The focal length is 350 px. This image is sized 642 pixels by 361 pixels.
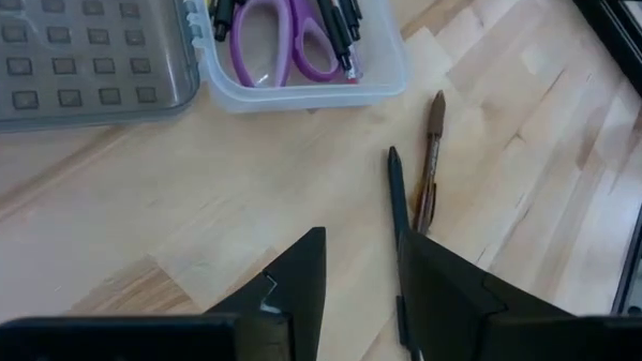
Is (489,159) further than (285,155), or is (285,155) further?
(489,159)

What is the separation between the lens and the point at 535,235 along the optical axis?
300 mm

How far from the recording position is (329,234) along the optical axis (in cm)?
21.7

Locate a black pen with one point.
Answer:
(399, 222)

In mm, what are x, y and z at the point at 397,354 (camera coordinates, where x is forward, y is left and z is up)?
(215, -48, -109)

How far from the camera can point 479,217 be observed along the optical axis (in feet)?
0.901

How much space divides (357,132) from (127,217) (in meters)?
0.150

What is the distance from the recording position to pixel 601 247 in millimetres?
340

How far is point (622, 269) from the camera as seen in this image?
0.345 m

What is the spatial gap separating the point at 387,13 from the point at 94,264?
230 mm

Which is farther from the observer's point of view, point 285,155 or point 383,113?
point 383,113

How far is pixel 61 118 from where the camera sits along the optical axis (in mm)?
171

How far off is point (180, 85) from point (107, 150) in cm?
5.1

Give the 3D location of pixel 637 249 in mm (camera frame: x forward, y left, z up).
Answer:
(364, -346, -75)

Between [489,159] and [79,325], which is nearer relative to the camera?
[79,325]

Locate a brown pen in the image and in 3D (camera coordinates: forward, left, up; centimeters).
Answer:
(430, 156), at (26.3, -8.4, 1.8)

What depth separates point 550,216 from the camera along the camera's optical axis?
316 millimetres

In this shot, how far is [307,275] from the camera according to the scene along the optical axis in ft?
0.239

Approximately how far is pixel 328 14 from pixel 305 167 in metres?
0.107
